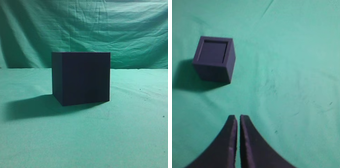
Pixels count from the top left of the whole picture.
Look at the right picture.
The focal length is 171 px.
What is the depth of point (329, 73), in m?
0.44
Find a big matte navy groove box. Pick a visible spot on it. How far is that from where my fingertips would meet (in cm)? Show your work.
Where the fingertips would meet: pixel (236, 113), depth ≈ 12.1 cm
Big matte navy groove box: pixel (214, 63), depth ≈ 37.6 cm
Ahead = object depth - fingertip depth = 37.6 - 12.1 = 25.5 cm
Right of the fingertips ≈ -5.1 cm
Down from the fingertips ≈ -5.7 cm
Distance = √(ahead² + right² + down²) = √(25.5² + (-5.1)² + (-5.7)²) = 26.6 cm
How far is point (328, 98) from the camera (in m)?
0.41
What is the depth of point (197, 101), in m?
0.42
